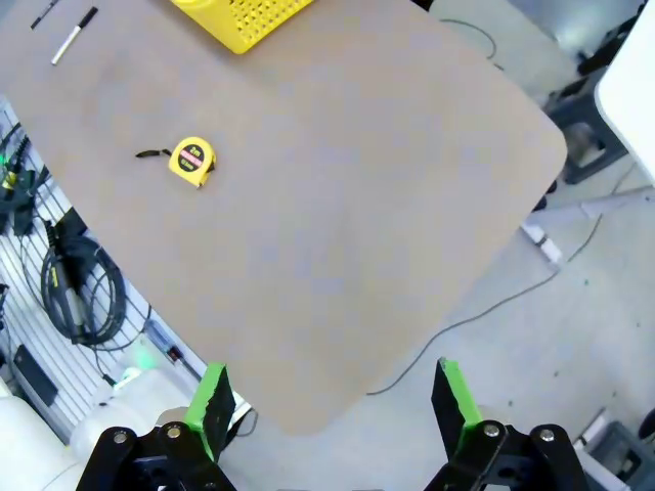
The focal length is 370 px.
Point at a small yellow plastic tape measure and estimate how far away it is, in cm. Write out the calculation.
Position in the image: (191, 161)
Edge pixels: (182, 177), (205, 141)
Size in the image = √((205 − 182)² + (177 − 141)²) = 43 px
True size ≈ 5.6 cm
Depth = focal length × true size ÷ size in the image = 370 × 5.6 ÷ 43 = 48.2 cm
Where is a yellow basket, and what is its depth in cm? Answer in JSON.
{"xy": [239, 23], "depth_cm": 39.3}
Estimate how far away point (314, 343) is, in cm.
47.3
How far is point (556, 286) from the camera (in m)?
1.359
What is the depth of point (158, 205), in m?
0.487
